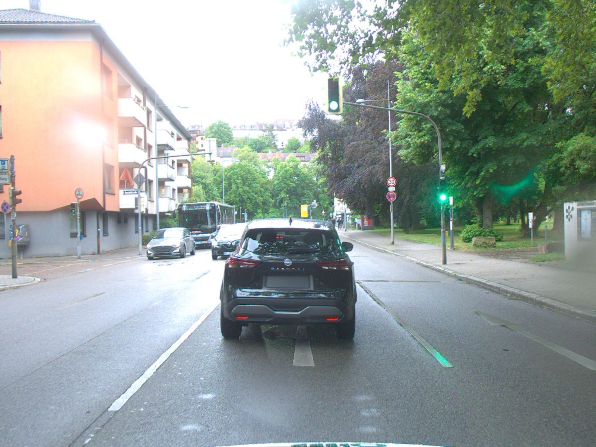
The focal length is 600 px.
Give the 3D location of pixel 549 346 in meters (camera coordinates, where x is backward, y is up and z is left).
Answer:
(-7.66, -1.51, -3.23)

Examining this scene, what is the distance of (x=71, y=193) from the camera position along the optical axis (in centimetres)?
3263

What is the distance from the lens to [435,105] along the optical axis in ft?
101

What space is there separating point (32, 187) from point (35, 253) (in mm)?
3360

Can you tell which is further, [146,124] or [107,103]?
[146,124]

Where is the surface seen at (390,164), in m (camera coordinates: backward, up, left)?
(-44.40, 4.18, -6.85)

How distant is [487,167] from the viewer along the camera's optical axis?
31803 mm

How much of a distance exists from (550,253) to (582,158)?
9.14 meters

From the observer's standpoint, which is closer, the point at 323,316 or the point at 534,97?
the point at 323,316

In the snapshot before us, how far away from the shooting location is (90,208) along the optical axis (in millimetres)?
33743

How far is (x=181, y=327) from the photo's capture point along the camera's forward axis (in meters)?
9.09

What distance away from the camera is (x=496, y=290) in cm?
1496

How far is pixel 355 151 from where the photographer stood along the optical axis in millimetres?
48488

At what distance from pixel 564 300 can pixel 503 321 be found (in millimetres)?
2436

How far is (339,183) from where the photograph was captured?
63.0 meters

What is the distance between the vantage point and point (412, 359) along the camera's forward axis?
7168 mm

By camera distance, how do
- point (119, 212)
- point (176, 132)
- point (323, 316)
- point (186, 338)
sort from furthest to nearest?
point (176, 132) → point (119, 212) → point (186, 338) → point (323, 316)

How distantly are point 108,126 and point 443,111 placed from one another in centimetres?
2011

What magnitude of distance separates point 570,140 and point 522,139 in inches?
172

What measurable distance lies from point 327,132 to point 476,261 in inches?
1582

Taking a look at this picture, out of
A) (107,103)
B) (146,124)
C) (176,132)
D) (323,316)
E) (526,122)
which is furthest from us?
(176,132)

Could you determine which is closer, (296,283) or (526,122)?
(296,283)

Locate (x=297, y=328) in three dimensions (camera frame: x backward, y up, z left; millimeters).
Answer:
(-8972, -1493, 4)
